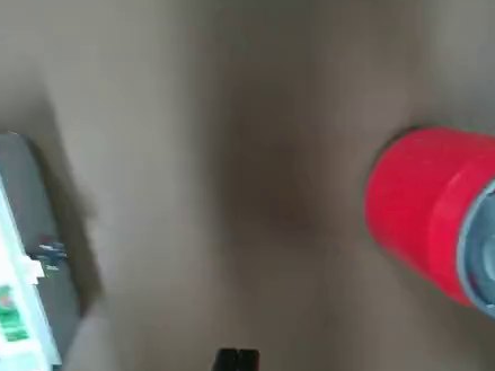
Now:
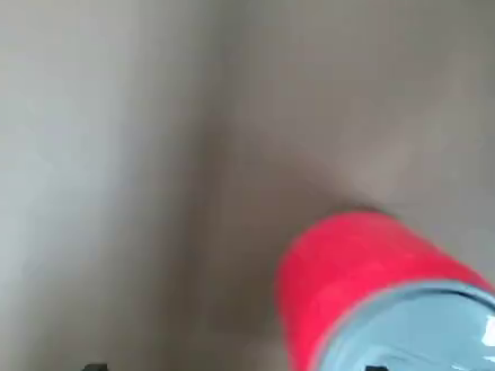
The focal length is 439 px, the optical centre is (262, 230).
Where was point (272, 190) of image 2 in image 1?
[335, 136]
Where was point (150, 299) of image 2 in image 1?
[268, 263]
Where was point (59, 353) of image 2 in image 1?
[211, 335]
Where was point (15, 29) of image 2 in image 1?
[83, 85]
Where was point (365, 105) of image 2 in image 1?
[387, 37]
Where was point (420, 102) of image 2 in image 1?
[429, 17]
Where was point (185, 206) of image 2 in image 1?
[271, 177]
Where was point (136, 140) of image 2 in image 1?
[214, 138]
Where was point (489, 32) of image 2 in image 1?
out of view
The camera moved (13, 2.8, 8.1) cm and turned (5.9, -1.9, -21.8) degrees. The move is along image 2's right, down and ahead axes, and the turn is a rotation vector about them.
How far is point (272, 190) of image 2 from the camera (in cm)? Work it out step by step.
Same point in image 1: (335, 136)
Lens distortion: small
Without the rotation = (335, 136) rotated by (-5.9, 1.9, 21.8) degrees = (370, 217)
Parallax in x = 370 − 272 = 98 px
Pixels from centre = 370 − 262 = 108 px
Depth = (focal length × move right − pixels from centre × move ahead) / parallax = (439 × 13 − 108 × 8.1) / 98 = (5707 − 874.8) / 98 = 4832.2 / 98 = 49.3 cm
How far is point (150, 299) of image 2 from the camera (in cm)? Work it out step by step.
Same point in image 1: (268, 263)
Lens distortion: small
Without the rotation = (268, 263) rotated by (-5.9, 1.9, 21.8) degrees = (261, 311)
Parallax in x = 261 − 150 = 111 px
Pixels from centre = 261 − 262 = -1 px
Depth = (focal length × move right − pixels from centre × move ahead) / parallax = (439 × 13 − (-1) × 8.1) / 111 = (5707 − (-8.1)) / 111 = 5715.1 / 111 = 51.5 cm
